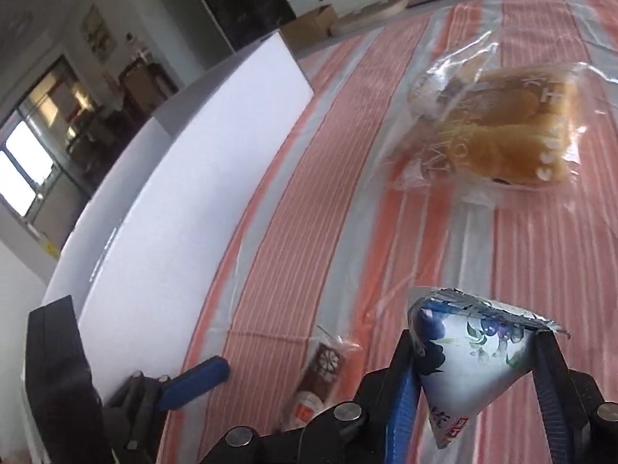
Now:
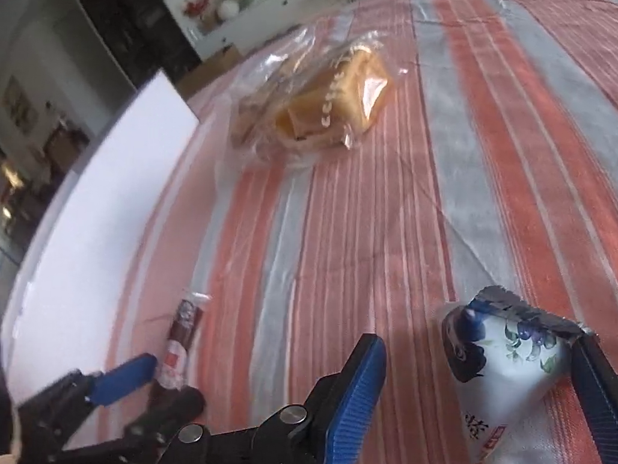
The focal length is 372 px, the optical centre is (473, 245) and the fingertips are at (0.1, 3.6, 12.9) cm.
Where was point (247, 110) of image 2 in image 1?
[422, 121]
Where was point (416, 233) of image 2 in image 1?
out of view
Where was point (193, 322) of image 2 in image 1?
[336, 374]
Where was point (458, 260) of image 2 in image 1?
out of view
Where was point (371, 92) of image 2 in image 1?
[579, 140]
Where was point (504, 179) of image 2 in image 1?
out of view
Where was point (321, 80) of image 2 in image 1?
[525, 112]
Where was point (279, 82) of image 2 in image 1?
[459, 94]
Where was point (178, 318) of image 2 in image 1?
[316, 366]
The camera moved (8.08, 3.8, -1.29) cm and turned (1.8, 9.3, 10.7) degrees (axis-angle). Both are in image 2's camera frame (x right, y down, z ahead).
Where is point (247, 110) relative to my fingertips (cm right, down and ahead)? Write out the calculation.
Same point in image 1: (422, 121)
Lens distortion: too large to triangulate
Depth by eye ≈ 20.6 cm
Right of the camera ≈ -15.3 cm
Down from the camera ≈ -9.1 cm
Offset = (right, down, depth) - fingertips = (-15.3, -9.1, 20.6) - (0.1, 3.6, 12.9) = (-15.4, -12.7, 7.7) cm
Between the fingers? no
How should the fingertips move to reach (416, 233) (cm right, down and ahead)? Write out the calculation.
Same point in image 1: out of view, so can't triangulate
Depth by eye ≈ 17.2 cm
Right of the camera = (x - centre x) * depth / focal length = (416 - 473) * 17.2 / 372 = -2.6 cm
Down from the camera = (y - centre y) * depth / focal length = (233 - 245) * 17.2 / 372 = -0.6 cm
Offset = (right, down, depth) - fingertips = (-2.6, -0.6, 17.2) - (0.1, 3.6, 12.9) = (-2.7, -4.2, 4.3) cm
Between the fingers? no
